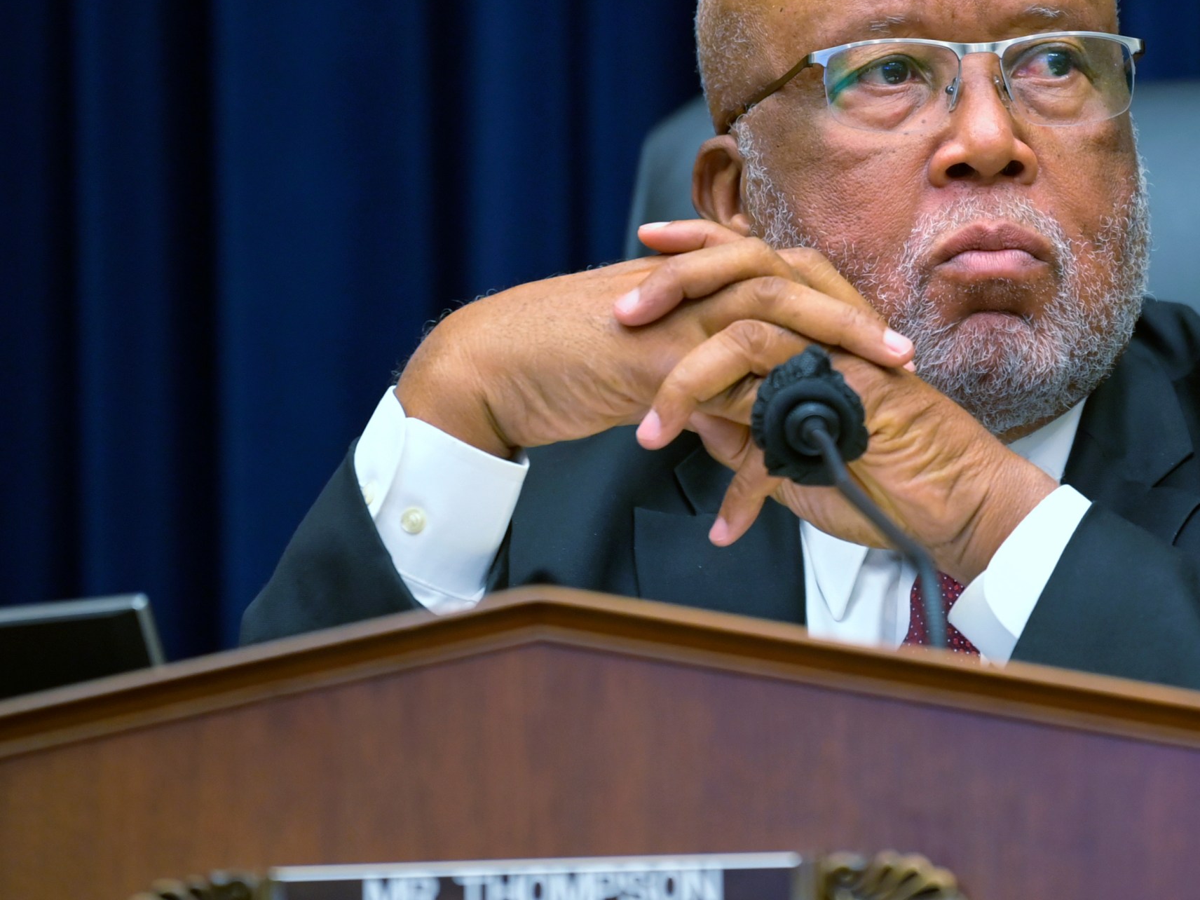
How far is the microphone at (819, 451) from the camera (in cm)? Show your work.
Edges: (805, 348), (939, 647)
Real size parallel to the image plane ≈ 11.3 cm
Apparent size = √((939 - 805)² + (647 - 348)²) = 328 px
Focal length ≈ 11100 px
Depth = focal length · real size / apparent size = 11100 · 11.3 / 328 = 382.4 cm
